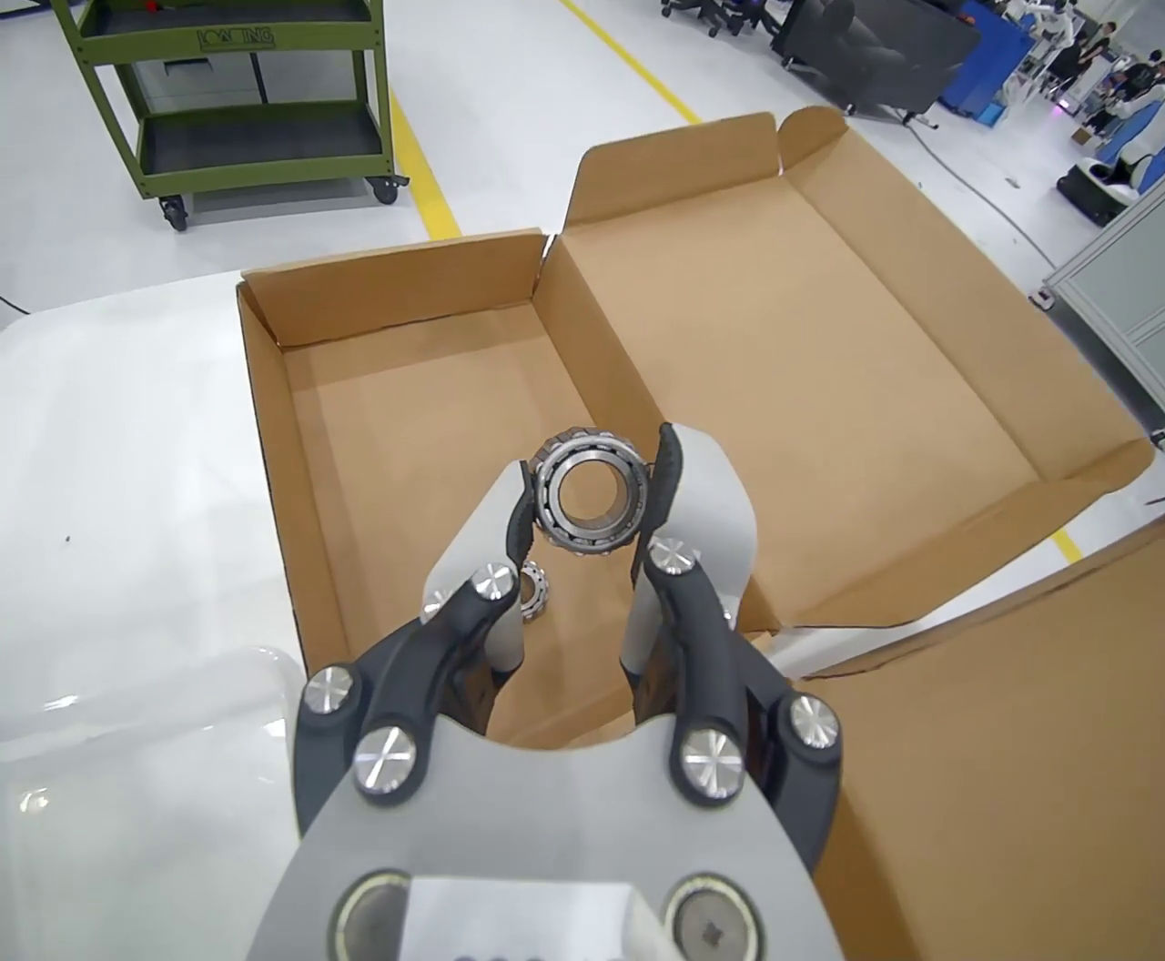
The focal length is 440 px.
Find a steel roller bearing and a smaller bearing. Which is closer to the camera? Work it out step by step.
Steel roller bearing: pixel (572, 449), depth ~ 12.5 cm
Smaller bearing: pixel (540, 595), depth ~ 25.9 cm
Comparison: 12.5 < 25.9
Closer: steel roller bearing
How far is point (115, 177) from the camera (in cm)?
119.6
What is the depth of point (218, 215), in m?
1.195
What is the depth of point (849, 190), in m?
0.317
